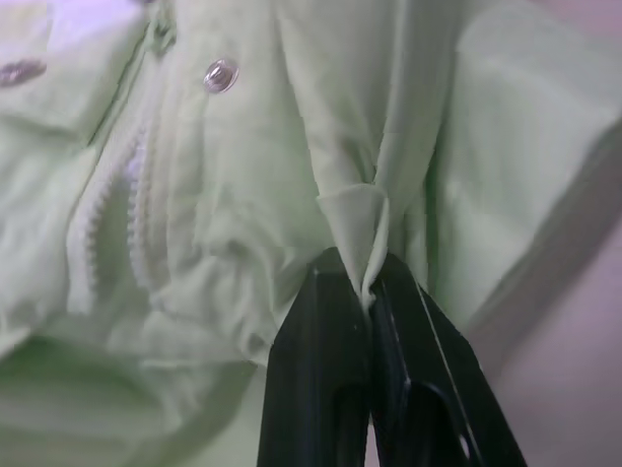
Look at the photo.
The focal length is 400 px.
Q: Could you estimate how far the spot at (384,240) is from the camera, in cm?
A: Its depth is about 7.8 centimeters.
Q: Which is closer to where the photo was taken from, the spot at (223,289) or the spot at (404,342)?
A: Going with the spot at (404,342).
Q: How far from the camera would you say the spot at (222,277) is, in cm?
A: I'd estimate 9.5 centimeters.
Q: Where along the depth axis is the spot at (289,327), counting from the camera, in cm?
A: Its depth is about 6.9 centimeters.
